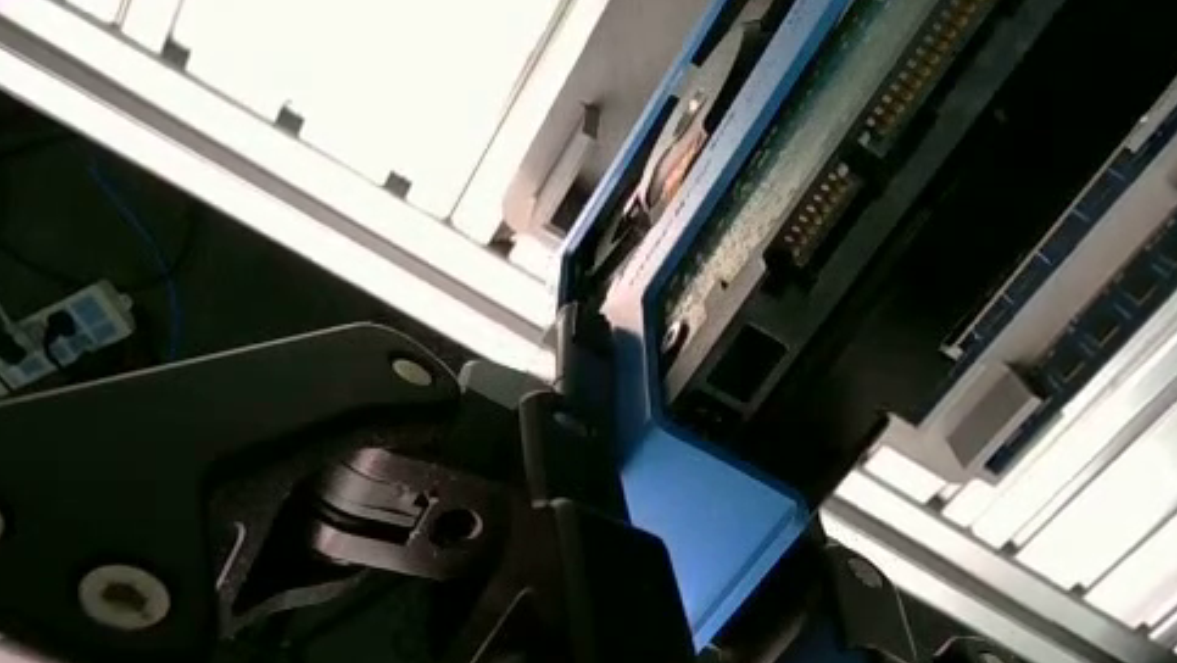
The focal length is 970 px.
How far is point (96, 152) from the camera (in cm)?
112.6
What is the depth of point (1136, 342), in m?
0.347
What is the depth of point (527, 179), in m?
0.319
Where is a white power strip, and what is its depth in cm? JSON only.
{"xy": [101, 310], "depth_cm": 120.7}
